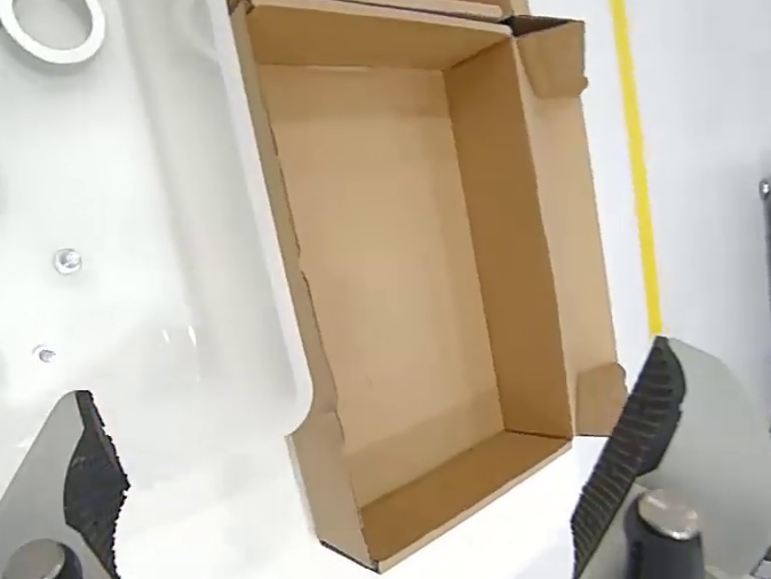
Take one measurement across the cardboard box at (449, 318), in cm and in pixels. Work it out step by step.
Physical span: about 32.7 cm
Edge pixels: (405, 7), (476, 508)
Span in the image = sqrt((476 - 405)^2 + (508 - 7)^2) = 506 px
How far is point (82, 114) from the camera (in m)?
0.285
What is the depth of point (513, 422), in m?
0.486
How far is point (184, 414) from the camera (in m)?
0.325
